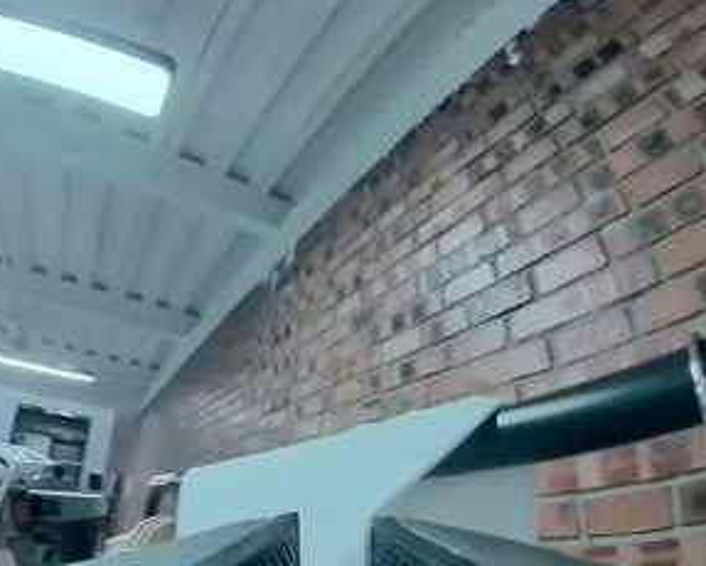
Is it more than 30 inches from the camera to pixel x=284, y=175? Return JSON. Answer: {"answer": true}
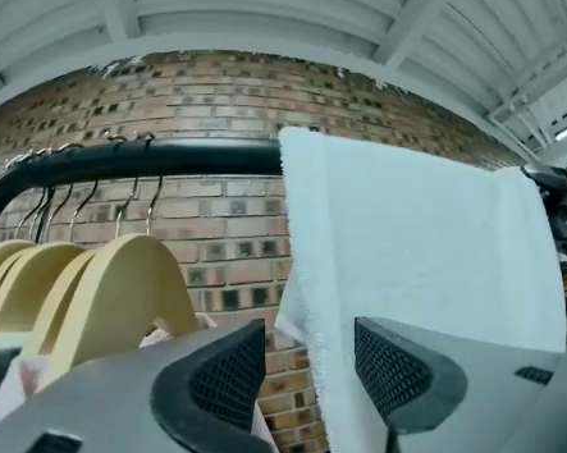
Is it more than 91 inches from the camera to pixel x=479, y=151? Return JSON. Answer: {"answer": false}
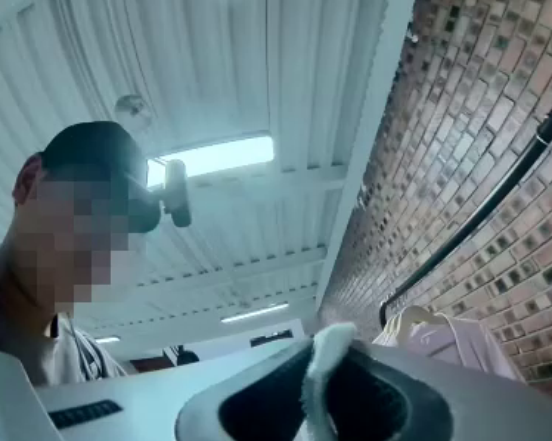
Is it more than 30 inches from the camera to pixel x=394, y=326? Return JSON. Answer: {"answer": false}
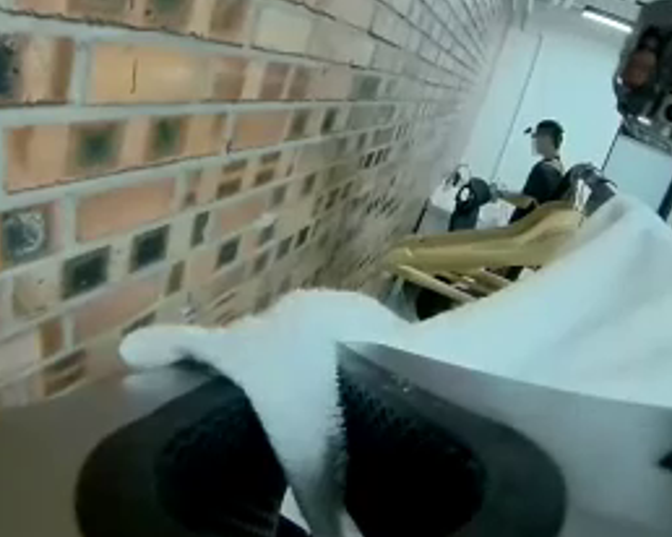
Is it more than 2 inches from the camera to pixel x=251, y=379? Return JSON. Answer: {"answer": true}
